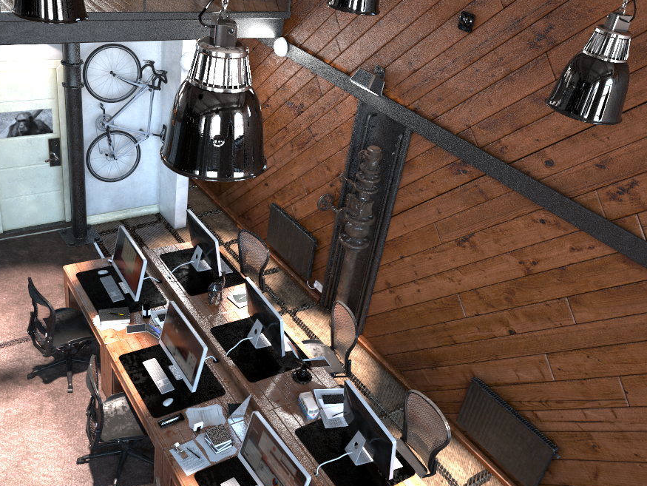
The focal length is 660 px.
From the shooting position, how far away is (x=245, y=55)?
2.50 metres

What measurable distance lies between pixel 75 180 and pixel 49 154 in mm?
548

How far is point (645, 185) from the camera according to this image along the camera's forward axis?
15.5 ft

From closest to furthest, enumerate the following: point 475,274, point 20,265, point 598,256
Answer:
point 598,256 → point 475,274 → point 20,265

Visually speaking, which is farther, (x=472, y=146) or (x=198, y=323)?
(x=198, y=323)

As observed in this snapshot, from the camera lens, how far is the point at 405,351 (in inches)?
285

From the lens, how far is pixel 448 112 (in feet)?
19.9

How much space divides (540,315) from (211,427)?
2.97 m

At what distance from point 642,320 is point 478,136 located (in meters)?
2.05

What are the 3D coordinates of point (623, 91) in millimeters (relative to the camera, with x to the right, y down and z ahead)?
(1701, -858, 3764)

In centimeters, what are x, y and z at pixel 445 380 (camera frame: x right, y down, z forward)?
(127, 143, 681)

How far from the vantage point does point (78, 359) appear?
6.70m

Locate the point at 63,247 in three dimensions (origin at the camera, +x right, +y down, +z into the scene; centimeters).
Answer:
(-339, 6, 850)

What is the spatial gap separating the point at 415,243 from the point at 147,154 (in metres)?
4.29

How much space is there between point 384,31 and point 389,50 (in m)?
0.20

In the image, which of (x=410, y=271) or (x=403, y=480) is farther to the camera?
(x=410, y=271)

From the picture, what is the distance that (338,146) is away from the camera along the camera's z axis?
7.48 meters

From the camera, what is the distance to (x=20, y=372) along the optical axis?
6.56 m

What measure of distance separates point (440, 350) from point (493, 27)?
3.18m

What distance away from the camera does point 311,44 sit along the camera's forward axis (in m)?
7.50

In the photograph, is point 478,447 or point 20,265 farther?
point 20,265

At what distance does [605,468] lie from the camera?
17.9ft

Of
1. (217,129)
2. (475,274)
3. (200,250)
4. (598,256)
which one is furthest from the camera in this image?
(200,250)
